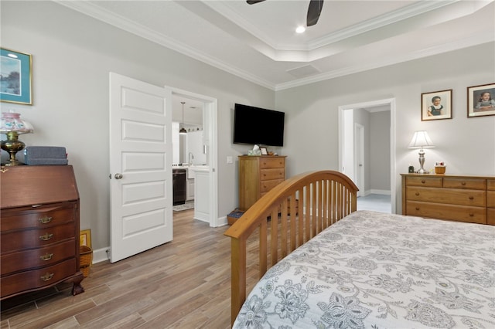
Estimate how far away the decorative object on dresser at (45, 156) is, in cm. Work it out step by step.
Endpoints: (24, 155), (67, 155)
True size ≈ 36.0 cm
Apparent size = 67 - 24 = 43 px
Focal length ≈ 230 px
Distance = focal length × true size / apparent size = 230 × 36.0 / 43 = 192.6 cm
